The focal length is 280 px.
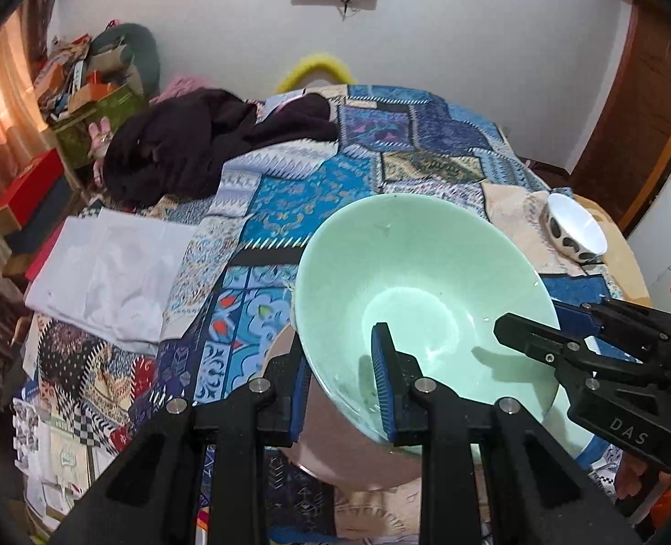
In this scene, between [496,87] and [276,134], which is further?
[496,87]

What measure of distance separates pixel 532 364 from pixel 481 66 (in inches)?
69.40

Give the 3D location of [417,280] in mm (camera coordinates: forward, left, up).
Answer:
(172, -52, -5)

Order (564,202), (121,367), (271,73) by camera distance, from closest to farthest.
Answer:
(121,367)
(564,202)
(271,73)

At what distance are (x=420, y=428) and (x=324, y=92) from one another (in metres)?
0.86

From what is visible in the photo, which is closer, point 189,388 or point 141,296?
point 189,388

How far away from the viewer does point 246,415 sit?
0.07m

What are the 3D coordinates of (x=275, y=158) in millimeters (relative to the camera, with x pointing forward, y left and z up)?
(523, 123, 230)

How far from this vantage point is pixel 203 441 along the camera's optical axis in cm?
6.7

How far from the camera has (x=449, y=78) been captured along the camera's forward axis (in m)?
1.22

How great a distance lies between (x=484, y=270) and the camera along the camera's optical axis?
161mm

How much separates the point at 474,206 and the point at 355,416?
1.250 feet

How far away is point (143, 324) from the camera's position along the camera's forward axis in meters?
0.41

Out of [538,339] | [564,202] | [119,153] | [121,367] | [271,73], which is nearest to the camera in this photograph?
[538,339]

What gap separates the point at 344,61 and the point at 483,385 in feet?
5.08

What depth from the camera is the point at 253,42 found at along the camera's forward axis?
1.01 m

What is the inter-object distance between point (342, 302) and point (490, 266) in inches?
3.90

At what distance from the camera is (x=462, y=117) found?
0.66m

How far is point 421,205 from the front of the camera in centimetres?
15.9

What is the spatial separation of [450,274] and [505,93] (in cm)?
185.7

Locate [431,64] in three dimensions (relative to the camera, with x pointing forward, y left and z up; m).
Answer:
(1.159, -0.523, 1.143)

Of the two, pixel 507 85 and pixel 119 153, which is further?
pixel 507 85

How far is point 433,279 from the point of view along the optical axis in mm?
172
